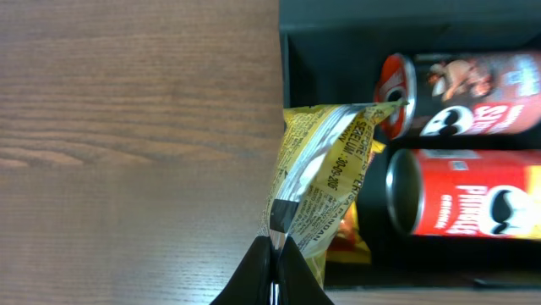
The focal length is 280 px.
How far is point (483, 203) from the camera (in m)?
0.185
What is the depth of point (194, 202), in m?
0.267
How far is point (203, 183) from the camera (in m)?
0.269
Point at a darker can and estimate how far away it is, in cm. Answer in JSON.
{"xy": [472, 92], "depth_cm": 19.7}
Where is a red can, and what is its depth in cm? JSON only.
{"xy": [465, 193], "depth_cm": 18.5}
